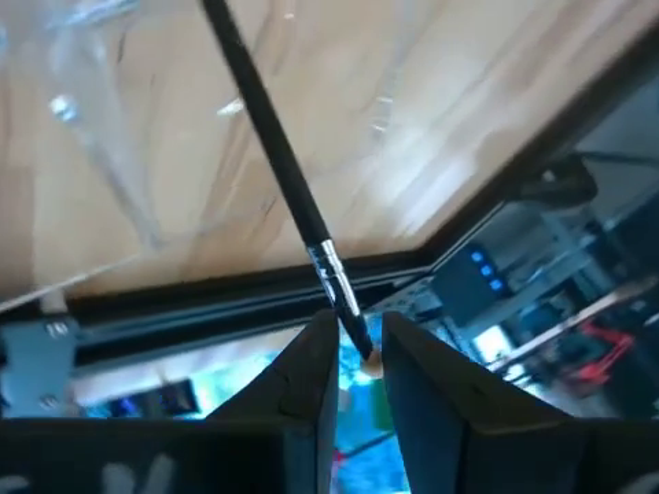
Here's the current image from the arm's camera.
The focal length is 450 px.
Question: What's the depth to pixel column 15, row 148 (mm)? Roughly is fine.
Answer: 146 millimeters

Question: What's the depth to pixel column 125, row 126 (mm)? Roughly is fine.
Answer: 159 millimeters

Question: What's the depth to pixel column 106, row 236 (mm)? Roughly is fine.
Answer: 202 millimeters

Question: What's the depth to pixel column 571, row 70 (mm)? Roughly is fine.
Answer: 266 millimeters

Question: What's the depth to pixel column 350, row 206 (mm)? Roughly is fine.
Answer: 284 millimeters

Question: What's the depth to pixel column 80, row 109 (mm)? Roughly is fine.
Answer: 145 millimeters

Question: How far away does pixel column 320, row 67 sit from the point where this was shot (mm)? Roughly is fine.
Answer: 178 millimeters

